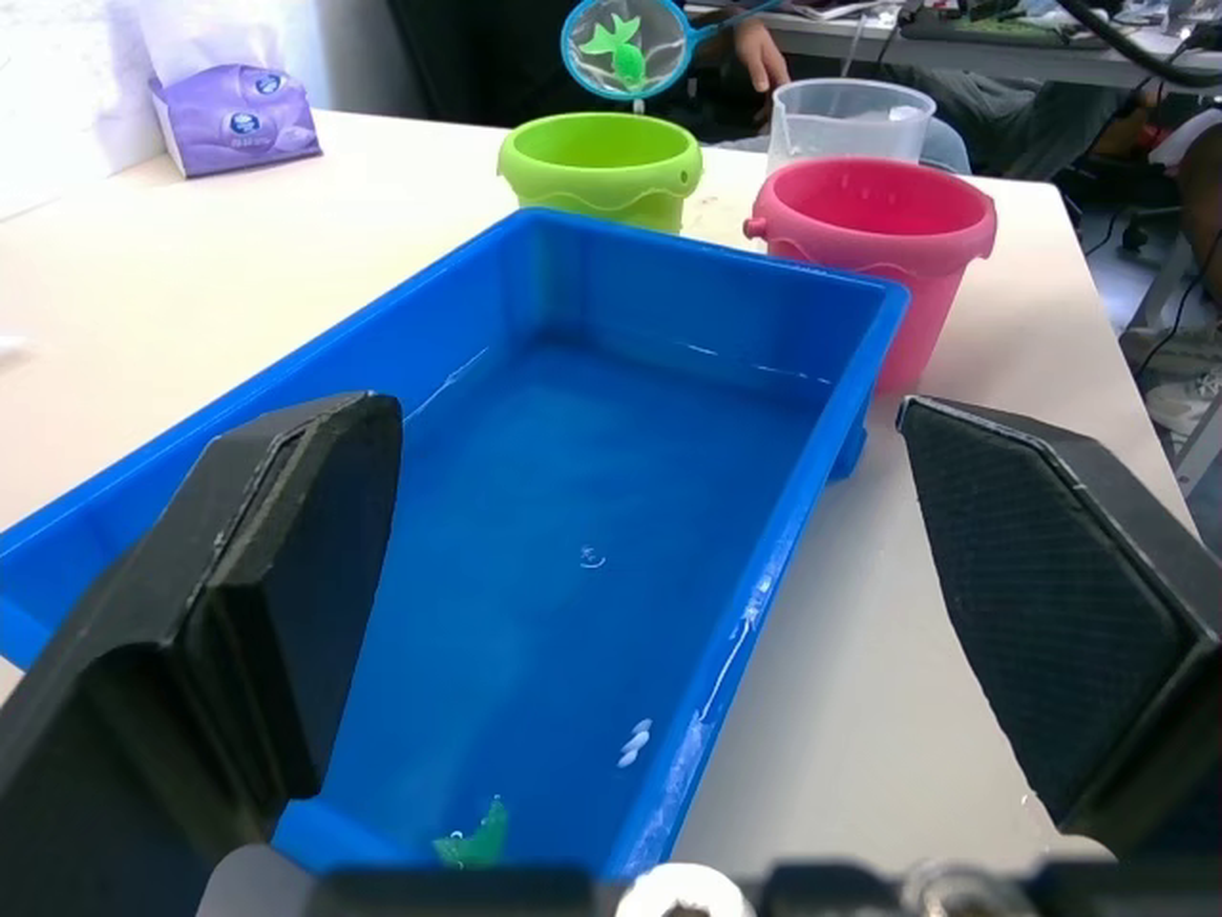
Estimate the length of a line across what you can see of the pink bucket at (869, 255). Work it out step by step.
Actual span ≈ 10.4 cm
Opposite edges: (759, 193), (951, 302)
Span in the image = √((951 − 759)² + (302 − 193)²) = 221 px
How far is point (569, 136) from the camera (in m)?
0.437
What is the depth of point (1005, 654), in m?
0.076
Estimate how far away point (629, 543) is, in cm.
28.8
